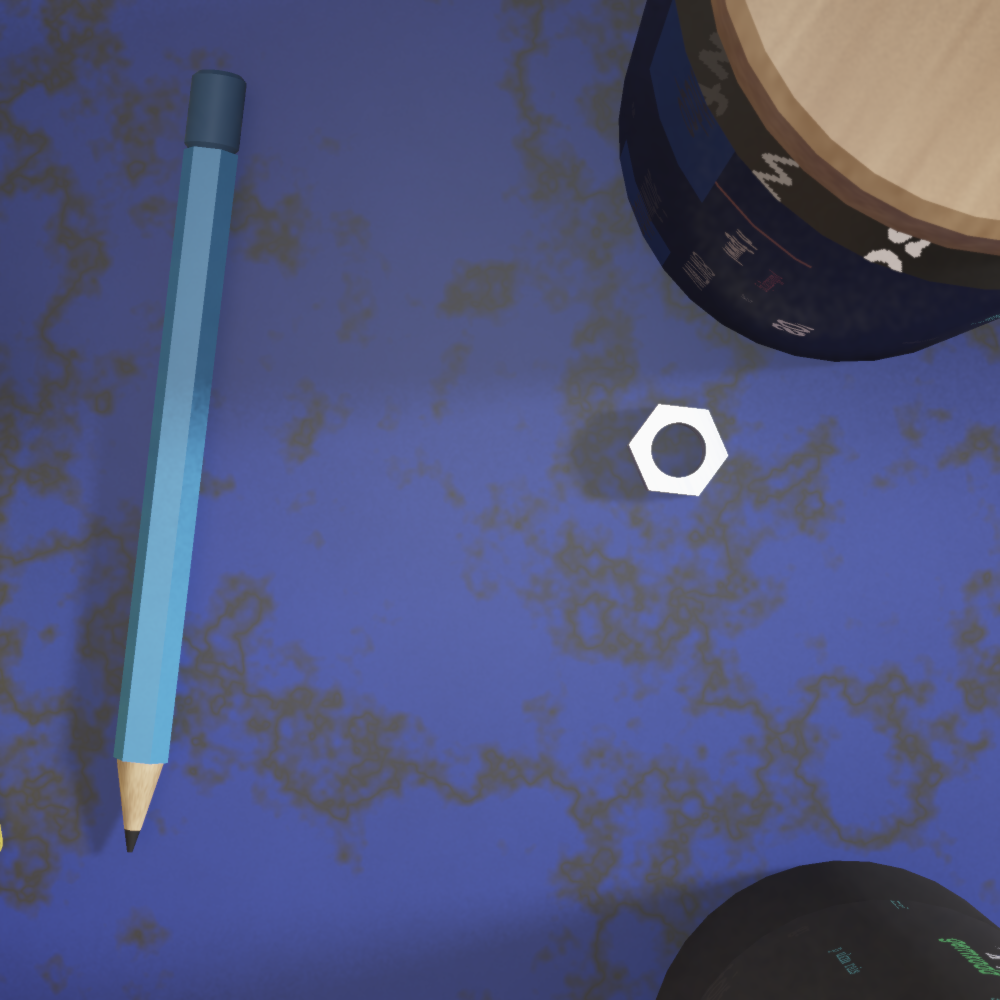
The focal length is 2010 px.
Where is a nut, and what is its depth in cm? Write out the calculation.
Location: (705, 436)
Edge pixels: (628, 444), (727, 455)
Size in pixels = sqrt((727 - 628)^2 + (455 - 444)^2) = 100 px
Real size: about 1.9 cm
Distance from the camera = focal length * real size / size in pixels = 2010 * 1.9 / 100 = 38.2 cm
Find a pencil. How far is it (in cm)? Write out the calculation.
Location: (177, 439)
Edge pixels: (129, 852), (220, 70)
Size in pixels = sqrt((220 - 129)^2 + (852 - 70)^2) = 787 px
Real size: about 14.7 cm
Distance from the camera = focal length * real size / size in pixels = 2010 * 14.7 / 787 = 37.5 cm
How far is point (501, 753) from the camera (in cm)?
38.2
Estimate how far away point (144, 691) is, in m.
0.373
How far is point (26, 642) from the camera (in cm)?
38.2
